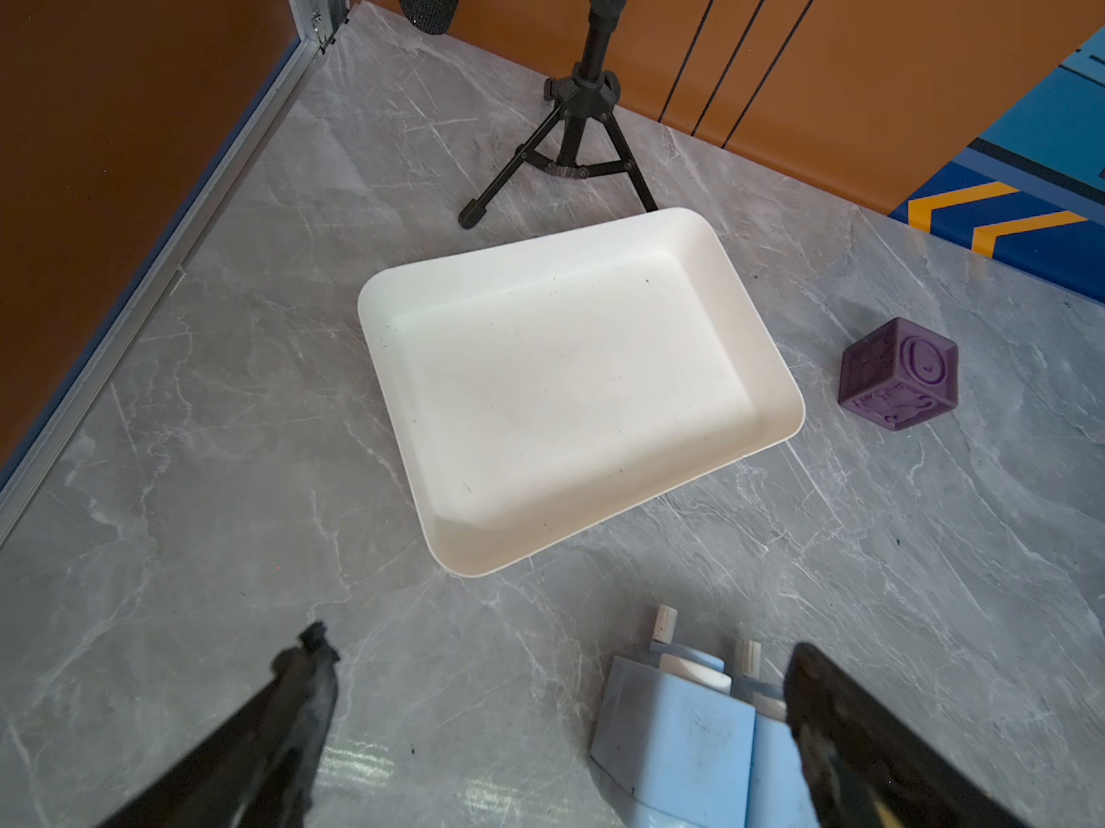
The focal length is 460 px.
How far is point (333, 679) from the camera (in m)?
0.093
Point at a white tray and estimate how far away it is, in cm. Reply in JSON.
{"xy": [581, 369], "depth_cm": 34.7}
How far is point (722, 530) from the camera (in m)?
0.330
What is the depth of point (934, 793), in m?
0.062
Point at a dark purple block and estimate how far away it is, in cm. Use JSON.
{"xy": [899, 369], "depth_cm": 34.7}
